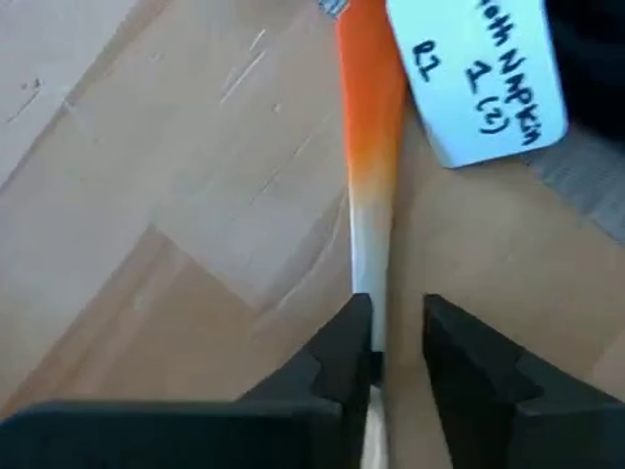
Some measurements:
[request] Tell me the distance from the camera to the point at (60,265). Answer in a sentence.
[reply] It's about 138 millimetres away.
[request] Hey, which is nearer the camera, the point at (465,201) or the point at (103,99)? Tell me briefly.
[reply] Closer: the point at (465,201)
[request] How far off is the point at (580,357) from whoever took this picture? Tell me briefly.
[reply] Maybe 109 millimetres.
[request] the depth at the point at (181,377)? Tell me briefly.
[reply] Close to 130 millimetres.
